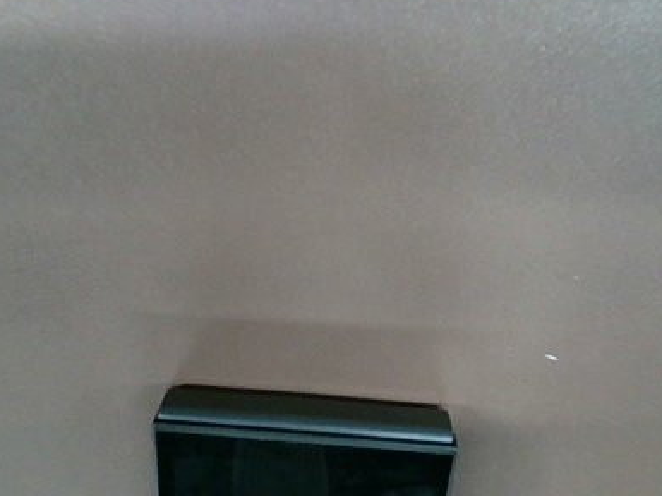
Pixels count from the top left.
Find the depth of pixel (23,361).

165 mm

Which is the far one, pixel (371,110) or pixel (19,460)?

Pixel (19,460)

What depth would a depth sensor at the camera report for pixel (36,124)?

147 mm

How much distance lies between pixel (19,460) and pixel (405,309), point to point?

112 mm

What's the camera's distance to pixel (405,309)?

158 mm

Tell me how far it is between pixel (630,357) and pixel (23,361).

151 mm

Depth estimate for pixel (630,357), please.

160 mm

What depth does the camera see pixel (469,90) at?

142 mm

